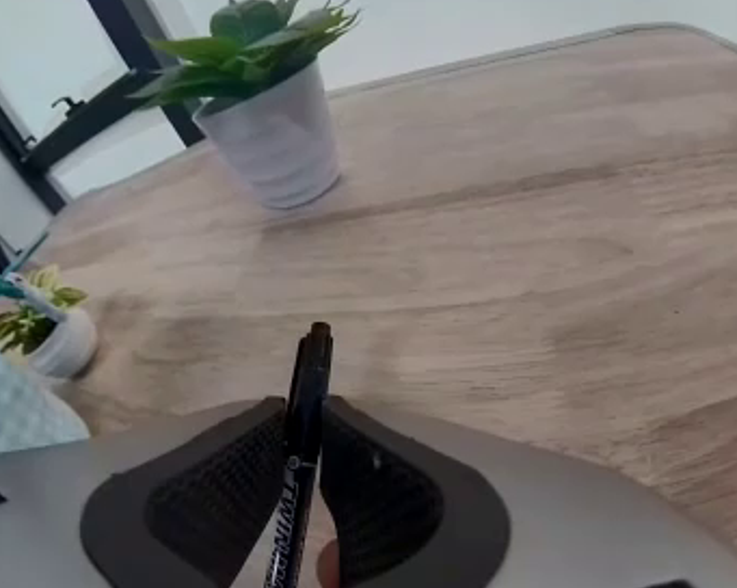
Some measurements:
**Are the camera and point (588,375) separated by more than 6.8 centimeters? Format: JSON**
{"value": true}

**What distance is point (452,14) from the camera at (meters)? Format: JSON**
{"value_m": 0.572}

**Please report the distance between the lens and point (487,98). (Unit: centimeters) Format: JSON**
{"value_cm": 28.2}

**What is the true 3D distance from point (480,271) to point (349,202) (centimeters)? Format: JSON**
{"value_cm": 11.6}

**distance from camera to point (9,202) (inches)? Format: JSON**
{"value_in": 30.7}

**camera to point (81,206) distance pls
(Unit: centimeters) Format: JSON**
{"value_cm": 55.5}

